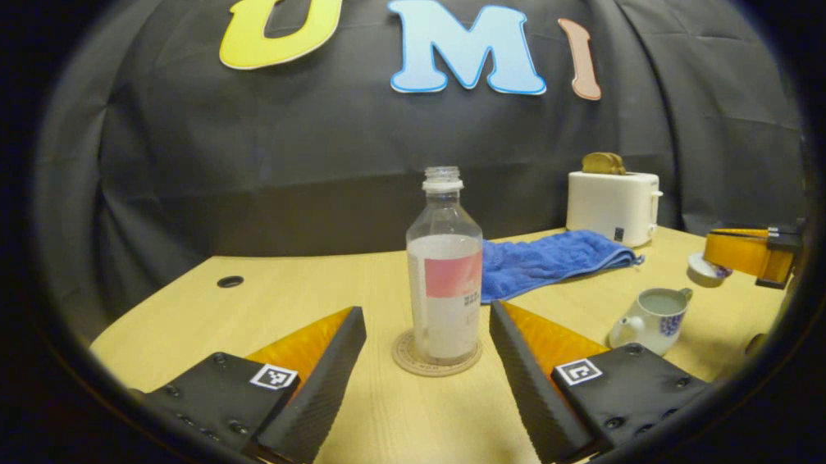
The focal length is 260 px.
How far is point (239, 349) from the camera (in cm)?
21.2
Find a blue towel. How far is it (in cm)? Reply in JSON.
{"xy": [523, 266], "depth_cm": 39.9}
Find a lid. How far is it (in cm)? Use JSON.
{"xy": [443, 180], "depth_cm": 20.3}
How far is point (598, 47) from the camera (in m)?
0.560
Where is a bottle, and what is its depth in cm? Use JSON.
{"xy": [443, 238], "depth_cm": 19.0}
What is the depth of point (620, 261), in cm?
35.1
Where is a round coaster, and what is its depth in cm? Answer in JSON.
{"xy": [410, 363], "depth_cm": 21.8}
